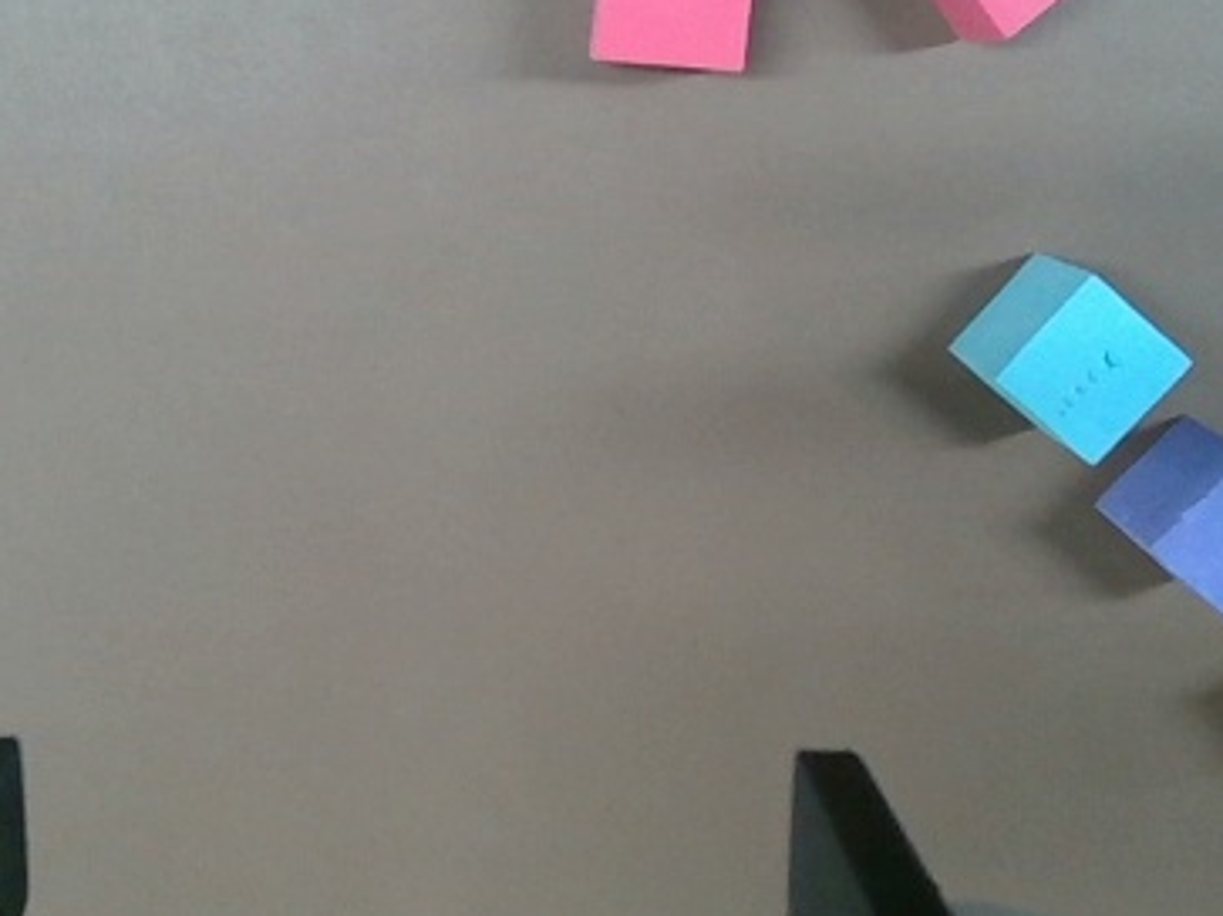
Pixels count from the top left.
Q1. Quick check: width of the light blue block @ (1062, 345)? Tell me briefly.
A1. The light blue block @ (1062, 345) measures 3 inches across.

